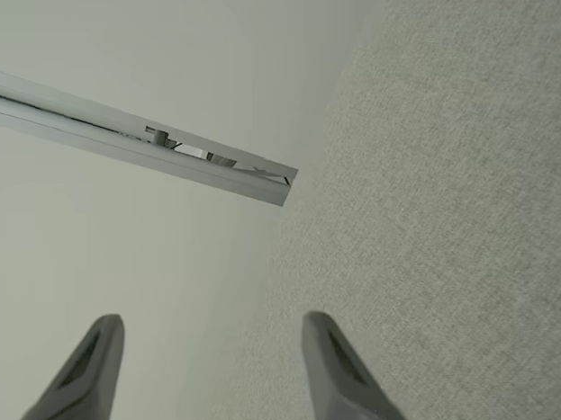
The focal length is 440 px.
Operator: Tell me: pixel (x=524, y=281) or pixel (x=440, y=112), which is nearer the camera? Reply in plain English.
Robot: Of pixel (x=440, y=112) and pixel (x=524, y=281), the one nearer the lens is pixel (x=524, y=281).
Operator: Tell me: pixel (x=555, y=58) or pixel (x=35, y=315), which is nearer the camera? Reply in plain English.
Robot: Of pixel (x=35, y=315) and pixel (x=555, y=58), the one nearer the lens is pixel (x=555, y=58).
Operator: Tell me: pixel (x=525, y=128) or pixel (x=201, y=84), which is nearer the camera? Reply in plain English.
Robot: Of pixel (x=201, y=84) and pixel (x=525, y=128), the one nearer the lens is pixel (x=525, y=128).
Operator: Depth to pixel (x=113, y=123), please. Reply in plain English.
Robot: From the look of it, pixel (x=113, y=123) is 66.7 centimetres from the camera.
Operator: What's the as-the-crow-flies distance from pixel (x=35, y=315) to pixel (x=555, y=58)? Reply in plain English.
Robot: Pixel (x=35, y=315) and pixel (x=555, y=58) are 80.3 centimetres apart.
